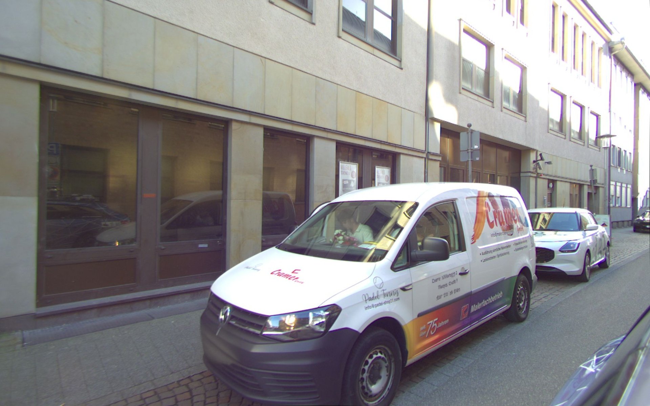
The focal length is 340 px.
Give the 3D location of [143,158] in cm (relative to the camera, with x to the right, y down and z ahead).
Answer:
(-249, -55, 471)

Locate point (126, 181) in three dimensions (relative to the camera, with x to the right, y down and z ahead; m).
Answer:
(-2.66, -0.24, 4.59)

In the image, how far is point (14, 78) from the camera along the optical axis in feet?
12.2

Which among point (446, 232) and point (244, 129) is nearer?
point (446, 232)

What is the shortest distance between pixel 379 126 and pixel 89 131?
587 centimetres

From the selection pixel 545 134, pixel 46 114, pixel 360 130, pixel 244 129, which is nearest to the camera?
pixel 46 114

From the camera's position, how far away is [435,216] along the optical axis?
358 centimetres

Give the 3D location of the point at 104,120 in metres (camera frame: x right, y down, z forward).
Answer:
(-2.83, -0.99, 4.39)

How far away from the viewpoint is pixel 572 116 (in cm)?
1767

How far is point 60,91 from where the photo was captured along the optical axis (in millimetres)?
4086

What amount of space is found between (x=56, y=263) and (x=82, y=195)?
0.84m

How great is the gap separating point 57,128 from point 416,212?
4.27 m

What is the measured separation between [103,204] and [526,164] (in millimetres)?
15952

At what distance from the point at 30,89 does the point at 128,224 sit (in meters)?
2.01

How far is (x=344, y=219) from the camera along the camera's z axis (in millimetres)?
4178

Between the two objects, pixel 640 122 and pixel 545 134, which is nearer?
pixel 545 134

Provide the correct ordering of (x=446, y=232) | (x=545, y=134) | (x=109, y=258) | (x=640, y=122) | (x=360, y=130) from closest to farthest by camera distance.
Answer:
(x=446, y=232) < (x=109, y=258) < (x=360, y=130) < (x=545, y=134) < (x=640, y=122)

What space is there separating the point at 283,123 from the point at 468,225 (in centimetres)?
381

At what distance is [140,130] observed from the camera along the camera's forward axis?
4.68m

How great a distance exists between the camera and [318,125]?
21.9 ft

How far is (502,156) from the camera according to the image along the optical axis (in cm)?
1364

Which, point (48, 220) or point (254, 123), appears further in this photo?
point (254, 123)

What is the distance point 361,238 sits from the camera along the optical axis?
4144 mm
